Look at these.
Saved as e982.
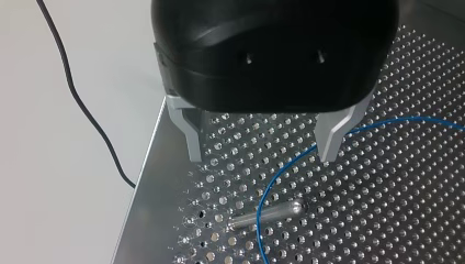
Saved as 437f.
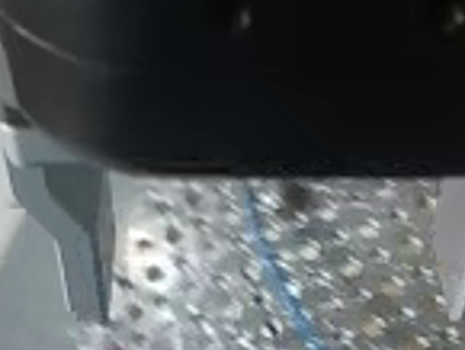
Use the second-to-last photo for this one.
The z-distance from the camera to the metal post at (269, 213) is 26.5cm.
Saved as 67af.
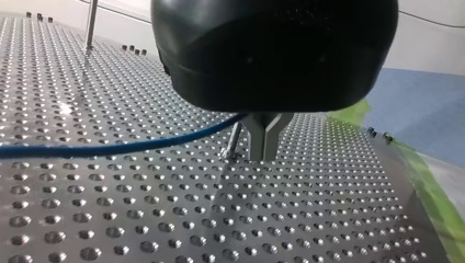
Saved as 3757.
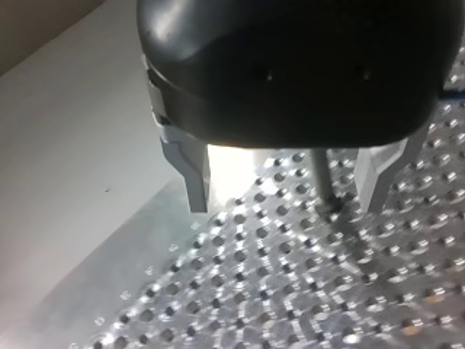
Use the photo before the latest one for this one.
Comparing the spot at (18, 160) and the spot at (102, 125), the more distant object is the spot at (102, 125).
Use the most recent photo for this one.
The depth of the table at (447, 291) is 21.5cm.
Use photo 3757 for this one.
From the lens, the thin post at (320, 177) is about 25.1cm away.
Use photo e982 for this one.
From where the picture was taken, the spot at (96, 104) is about 36.4cm away.
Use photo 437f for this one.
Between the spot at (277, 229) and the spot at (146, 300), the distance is 6.9cm.
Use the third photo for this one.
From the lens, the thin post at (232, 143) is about 31.4cm away.
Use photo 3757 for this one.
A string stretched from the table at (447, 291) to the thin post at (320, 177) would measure 8.7cm.
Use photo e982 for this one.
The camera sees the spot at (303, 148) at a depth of 42.3cm.
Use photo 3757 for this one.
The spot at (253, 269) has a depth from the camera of 25.7cm.
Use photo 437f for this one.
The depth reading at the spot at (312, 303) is 43.4cm.
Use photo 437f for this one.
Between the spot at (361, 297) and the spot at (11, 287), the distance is 16.3cm.
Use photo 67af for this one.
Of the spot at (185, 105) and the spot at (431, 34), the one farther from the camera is the spot at (431, 34).
